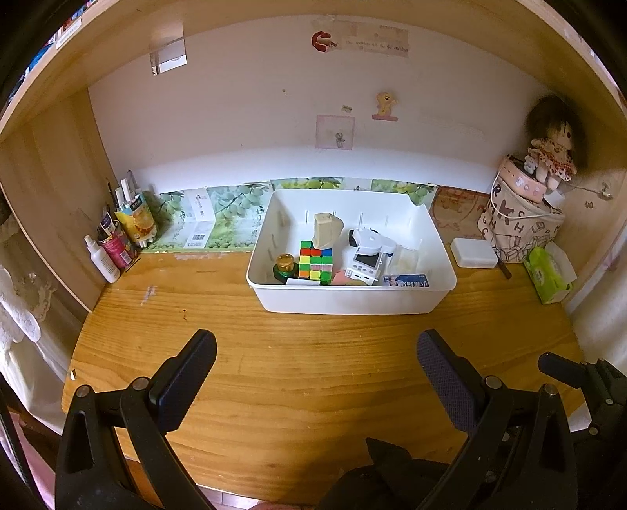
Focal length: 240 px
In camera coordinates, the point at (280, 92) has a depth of 34.6 centimeters.
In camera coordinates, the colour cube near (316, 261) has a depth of 38.8 centimeters.
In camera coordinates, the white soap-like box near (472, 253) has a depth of 43.3 centimeters.
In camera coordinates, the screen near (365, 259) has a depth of 42.0 centimeters.
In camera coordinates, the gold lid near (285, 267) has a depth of 39.9 centimeters.
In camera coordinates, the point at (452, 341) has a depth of 33.9 centimeters.
